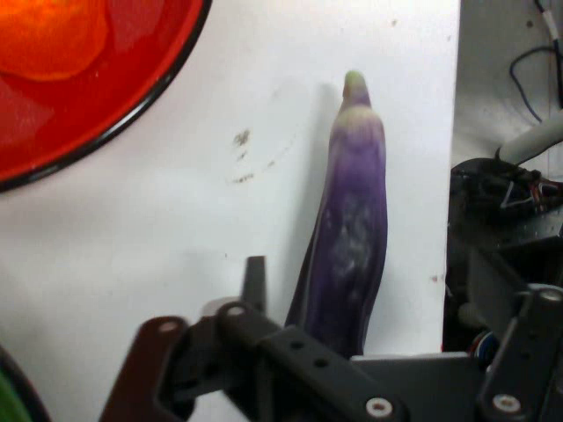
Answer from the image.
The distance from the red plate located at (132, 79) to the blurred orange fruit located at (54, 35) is 3.5 cm.
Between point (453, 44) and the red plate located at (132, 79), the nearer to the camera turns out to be the red plate located at (132, 79).
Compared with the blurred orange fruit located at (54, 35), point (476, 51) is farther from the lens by 76.4 cm.
